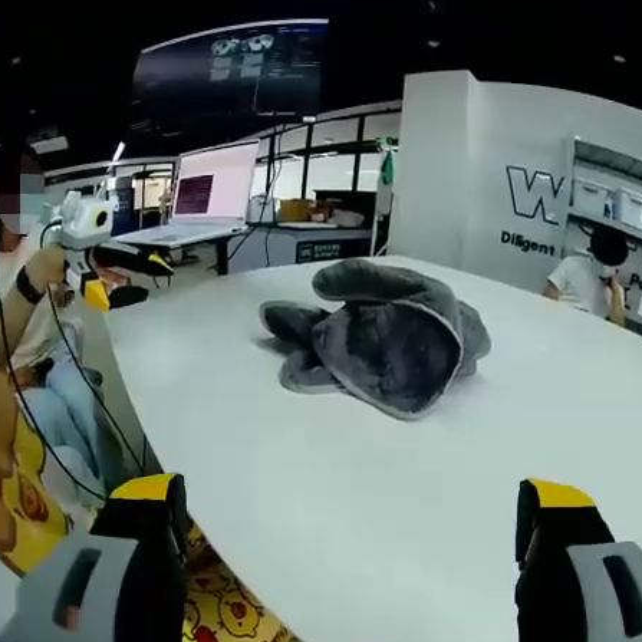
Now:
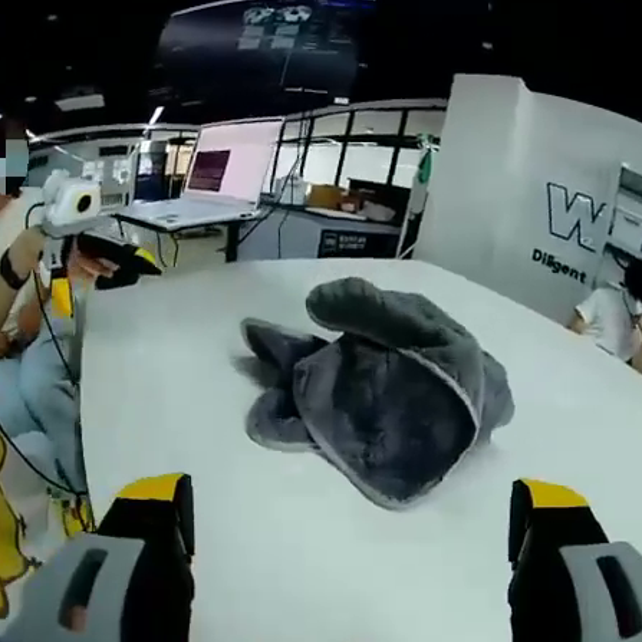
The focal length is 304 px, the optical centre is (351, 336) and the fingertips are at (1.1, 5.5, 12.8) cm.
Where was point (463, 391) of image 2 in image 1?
[444, 319]
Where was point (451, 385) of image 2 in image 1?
[435, 316]
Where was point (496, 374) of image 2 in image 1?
[471, 315]
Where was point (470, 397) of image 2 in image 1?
[451, 323]
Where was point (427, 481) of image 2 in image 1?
[431, 395]
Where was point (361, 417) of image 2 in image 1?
[372, 354]
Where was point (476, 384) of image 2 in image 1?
[454, 314]
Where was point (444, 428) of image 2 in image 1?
[437, 353]
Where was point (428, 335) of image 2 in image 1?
[412, 286]
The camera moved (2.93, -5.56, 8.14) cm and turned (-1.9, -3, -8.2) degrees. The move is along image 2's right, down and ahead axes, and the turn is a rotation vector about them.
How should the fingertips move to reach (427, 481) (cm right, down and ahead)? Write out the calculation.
Same point in image 1: (431, 395)
Lens distortion: too large to triangulate
Depth ≈ 23.3 cm
Right of the camera ≈ 6.5 cm
Down from the camera ≈ 12.5 cm
From the fingertips = (right, down, depth) - fingertips = (6.5, 12.5, 23.3) - (1.1, 5.5, 12.8) = (5.4, 7.0, 10.5) cm
Between the fingers? no
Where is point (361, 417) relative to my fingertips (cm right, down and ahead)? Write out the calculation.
Same point in image 1: (372, 354)
Lens distortion: small
With the camera's turn undone = (372, 354) rotated by (1.9, 3, 8.2) degrees = (386, 348)
Parallax in y = 348 - 417 = -69 px
Pixels from centre = 348 - 336 = 12 px
Depth = (focal length * move down - pixels from centre * move ahead) / parallax = (304 * (-5.56) - 12 * 8.14) / (-69) = (-1690.24 - 97.68) / (-69) = -1787.92 / (-69) = 25.9 cm
Right of the camera ≈ 0.8 cm
Down from the camera ≈ 7.1 cm
From the fingertips = (right, down, depth) - fingertips = (0.8, 7.1, 25.9) - (1.1, 5.5, 12.8) = (-0.3, 1.6, 13.1) cm
Between the fingers? no
